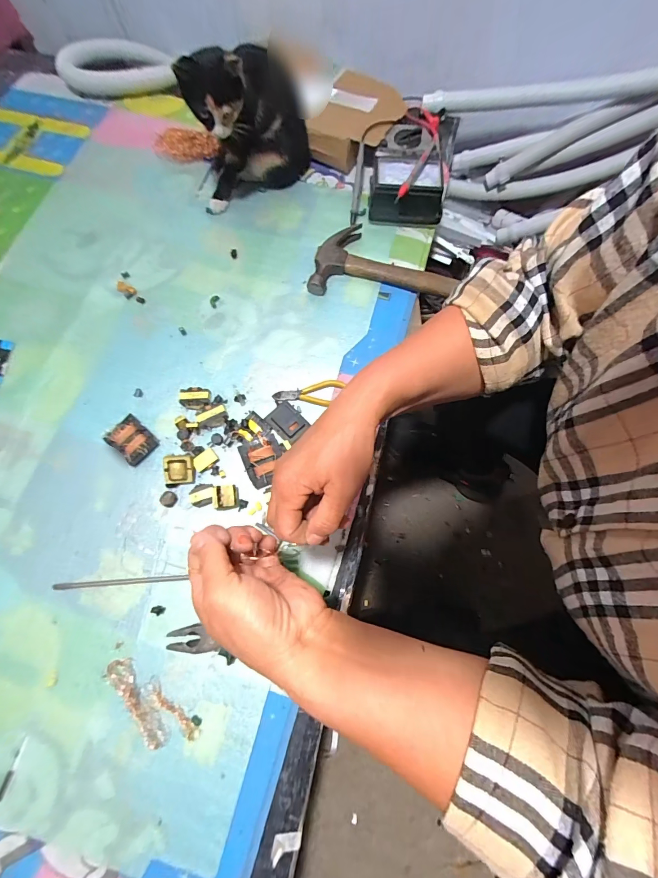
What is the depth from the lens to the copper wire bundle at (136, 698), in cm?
41.1
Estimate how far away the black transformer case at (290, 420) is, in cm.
49.7
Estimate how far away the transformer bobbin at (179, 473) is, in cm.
47.9
